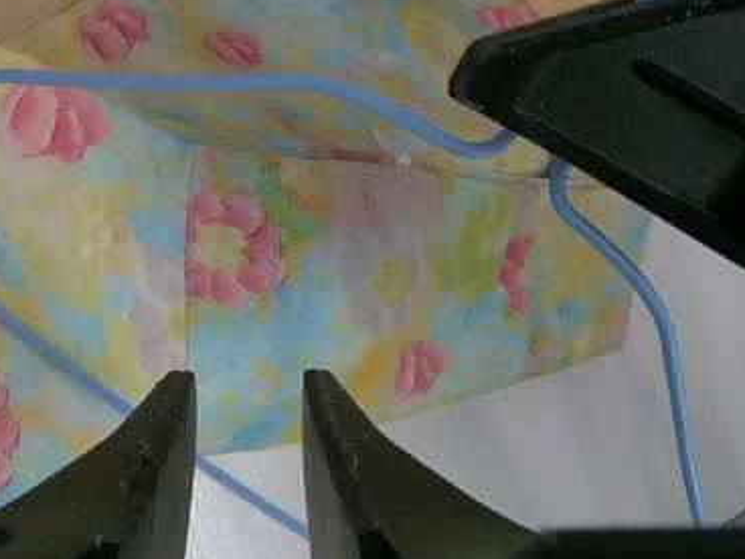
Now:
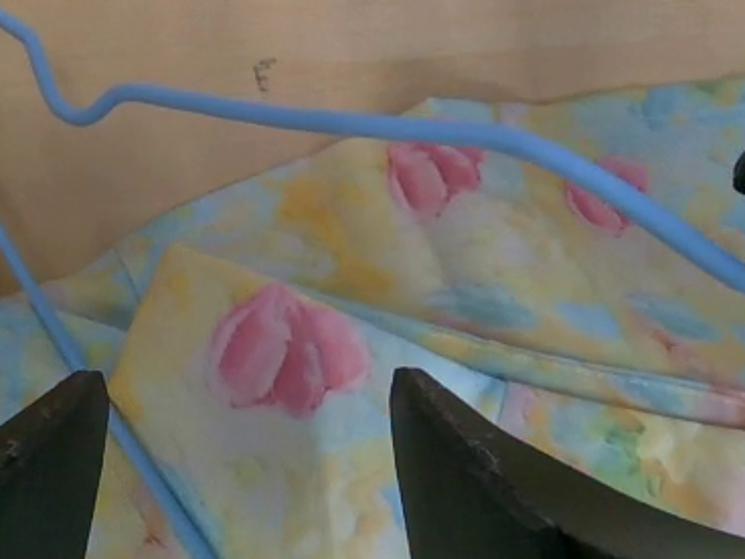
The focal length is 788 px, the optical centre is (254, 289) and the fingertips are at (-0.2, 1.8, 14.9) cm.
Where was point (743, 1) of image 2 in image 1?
out of view
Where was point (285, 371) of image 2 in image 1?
[57, 130]
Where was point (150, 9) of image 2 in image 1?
out of view
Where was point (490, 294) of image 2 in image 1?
[170, 107]
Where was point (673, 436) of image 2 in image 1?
[297, 168]
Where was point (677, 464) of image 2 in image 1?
[302, 184]
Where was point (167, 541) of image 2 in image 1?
out of view
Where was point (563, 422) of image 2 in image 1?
[232, 165]
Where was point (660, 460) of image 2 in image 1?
[293, 183]
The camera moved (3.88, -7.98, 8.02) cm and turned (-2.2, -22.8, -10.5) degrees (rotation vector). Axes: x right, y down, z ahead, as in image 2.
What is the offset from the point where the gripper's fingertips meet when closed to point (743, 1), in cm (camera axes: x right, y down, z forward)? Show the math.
Match in image 1: out of view, so can't triangulate
Depth ≈ 27.5 cm
Right of the camera ≈ 17.3 cm
Down from the camera ≈ -10.2 cm
Offset = (right, down, depth) − fingertips = (17.3, -10.2, 27.5) − (-0.2, 1.8, 14.9) = (17.5, -12.0, 12.6) cm
If I closed now, would that point be between the fingertips? no
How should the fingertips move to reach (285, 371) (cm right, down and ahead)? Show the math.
Match in image 1: (57, 130)
Lens distortion: small
Without the rotation = (57, 130) rotated by (2.2, 22.8, 10.5) degrees = (409, 96)
Disparity in y = 96 − 371 = -275 px
Pixels from centre = 96 − 289 = -193 px
Depth = (focal length × move down − pixels from centre × move ahead) ÷ disparity = (788 × (-7.98) − (-193) × 8.02) ÷ (-275) = (-6288.24 − (-1547.86)) ÷ (-275) = -4740.38 ÷ (-275) = 17.2 cm
Right of the camera = (x − centre x) × depth ÷ focal length = (285 − 254) × 17.2 ÷ 788 = 0.7 cm
Down from the camera = (y − centre y) × depth ÷ focal length = (371 − 289) × 17.2 ÷ 788 = 1.8 cm
Offset = (right, down, depth) − fingertips = (0.7, 1.8, 17.2) − (-0.2, 1.8, 14.9) = (0.9, 0.0, 2.3) cm
If I closed now, would that point be between the fingertips? maybe
